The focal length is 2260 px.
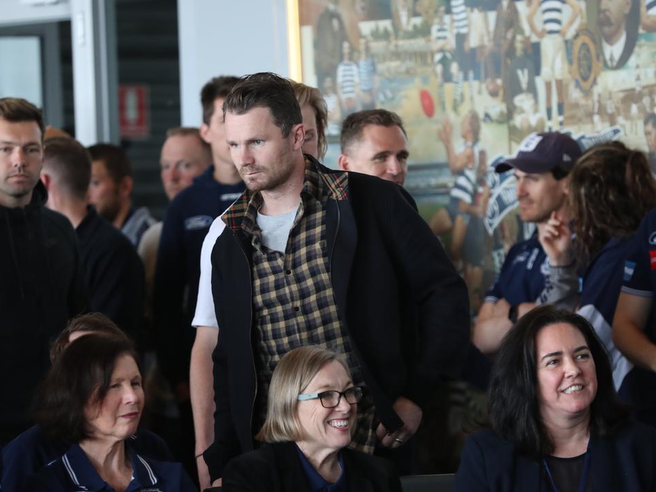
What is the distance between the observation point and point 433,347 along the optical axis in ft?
19.1

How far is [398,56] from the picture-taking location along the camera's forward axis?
10149 millimetres

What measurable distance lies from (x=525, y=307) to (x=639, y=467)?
9.06 feet

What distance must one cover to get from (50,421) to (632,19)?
4.23 m

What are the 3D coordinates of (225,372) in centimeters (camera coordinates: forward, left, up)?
(621, 28, -35)

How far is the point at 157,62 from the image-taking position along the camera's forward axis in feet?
43.4

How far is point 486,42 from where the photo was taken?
386 inches

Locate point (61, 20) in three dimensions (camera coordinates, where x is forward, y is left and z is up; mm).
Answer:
(13253, 1558, 1322)

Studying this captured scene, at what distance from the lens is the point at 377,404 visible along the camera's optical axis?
226 inches

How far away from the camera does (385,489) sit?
5766 millimetres

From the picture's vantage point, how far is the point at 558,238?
337 inches

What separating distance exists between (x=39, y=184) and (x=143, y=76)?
5222 millimetres

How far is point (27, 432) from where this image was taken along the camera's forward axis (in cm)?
596

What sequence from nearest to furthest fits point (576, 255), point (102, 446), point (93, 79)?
1. point (102, 446)
2. point (576, 255)
3. point (93, 79)

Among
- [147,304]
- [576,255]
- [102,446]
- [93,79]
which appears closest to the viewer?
[102,446]

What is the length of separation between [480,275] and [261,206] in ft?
12.9

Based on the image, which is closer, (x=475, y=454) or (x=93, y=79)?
(x=475, y=454)

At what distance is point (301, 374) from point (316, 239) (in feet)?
1.26

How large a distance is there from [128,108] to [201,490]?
7.41 meters

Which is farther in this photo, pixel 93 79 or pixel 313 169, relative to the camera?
pixel 93 79

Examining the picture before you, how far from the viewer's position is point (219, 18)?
36.8 ft

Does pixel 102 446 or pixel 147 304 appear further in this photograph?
pixel 147 304

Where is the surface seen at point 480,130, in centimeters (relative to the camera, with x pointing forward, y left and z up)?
(989, -67, 51)
